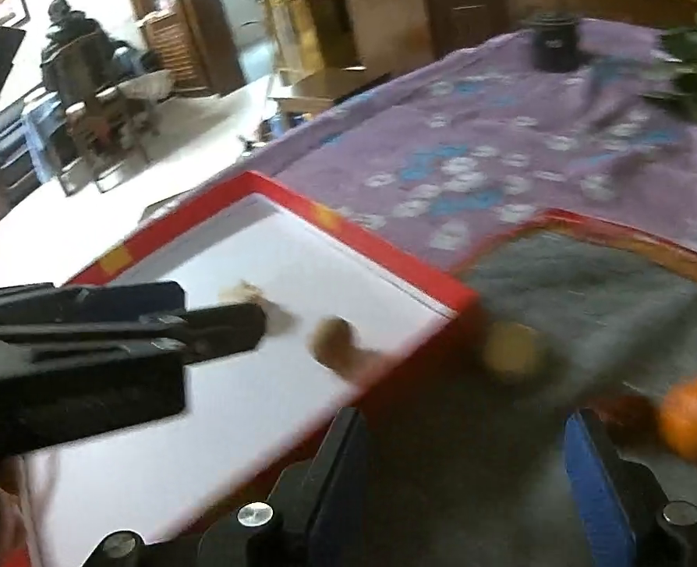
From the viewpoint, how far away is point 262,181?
386 millimetres

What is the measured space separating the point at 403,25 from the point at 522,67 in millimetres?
1177

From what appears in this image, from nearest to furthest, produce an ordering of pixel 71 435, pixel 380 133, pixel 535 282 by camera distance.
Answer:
pixel 71 435 → pixel 535 282 → pixel 380 133

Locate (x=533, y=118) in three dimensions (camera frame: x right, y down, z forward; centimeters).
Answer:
(16.2, -15.3, 39.5)

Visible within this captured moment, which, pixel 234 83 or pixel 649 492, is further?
pixel 234 83

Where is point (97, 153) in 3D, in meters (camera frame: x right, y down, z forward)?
(-1.861, -0.922, 3.064)

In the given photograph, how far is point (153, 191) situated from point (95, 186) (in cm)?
83.7

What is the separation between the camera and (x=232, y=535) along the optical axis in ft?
0.234

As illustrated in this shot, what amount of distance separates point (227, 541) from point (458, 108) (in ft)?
1.481

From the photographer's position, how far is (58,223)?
2.768 m

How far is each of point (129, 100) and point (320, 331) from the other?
3.355 metres

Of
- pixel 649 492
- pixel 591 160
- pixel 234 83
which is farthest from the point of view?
pixel 234 83

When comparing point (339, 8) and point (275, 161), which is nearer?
point (275, 161)

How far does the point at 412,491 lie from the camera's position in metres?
0.180

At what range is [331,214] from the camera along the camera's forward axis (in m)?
0.304

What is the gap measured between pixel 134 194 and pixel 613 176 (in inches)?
109.46

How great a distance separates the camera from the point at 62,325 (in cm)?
12.5

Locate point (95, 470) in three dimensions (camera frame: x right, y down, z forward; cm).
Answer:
(-14.7, 9.9, 22.7)

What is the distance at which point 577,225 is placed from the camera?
0.856 feet

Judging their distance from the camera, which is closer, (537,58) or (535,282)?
(535,282)

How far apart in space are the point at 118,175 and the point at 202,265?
3.143m

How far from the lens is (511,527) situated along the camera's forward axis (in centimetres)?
15.6

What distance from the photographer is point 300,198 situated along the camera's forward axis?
0.339 m
